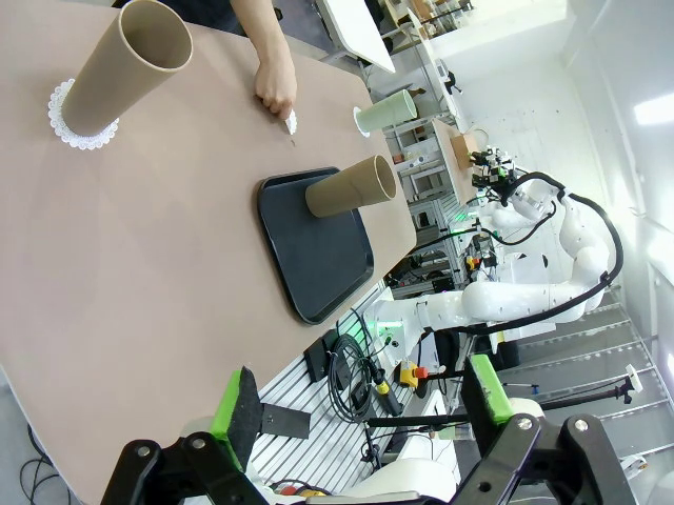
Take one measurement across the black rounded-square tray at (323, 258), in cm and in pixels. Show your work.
Actual span: about 26.5 cm
Opposite edges: (293, 174), (340, 303)
Apparent span = sqrt((340 - 293)^2 + (303 - 174)^2) = 137 px
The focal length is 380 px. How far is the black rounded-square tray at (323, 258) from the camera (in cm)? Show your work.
Distance from the camera = focal length * actual span / apparent span = 380 * 26.5 / 137 = 73.5 cm
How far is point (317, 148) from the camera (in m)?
0.809
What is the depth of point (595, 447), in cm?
7.4
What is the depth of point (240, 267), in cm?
54.1
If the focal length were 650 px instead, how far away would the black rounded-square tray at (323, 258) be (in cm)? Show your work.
Distance from the camera = focal length * actual span / apparent span = 650 * 26.5 / 137 = 125.7 cm
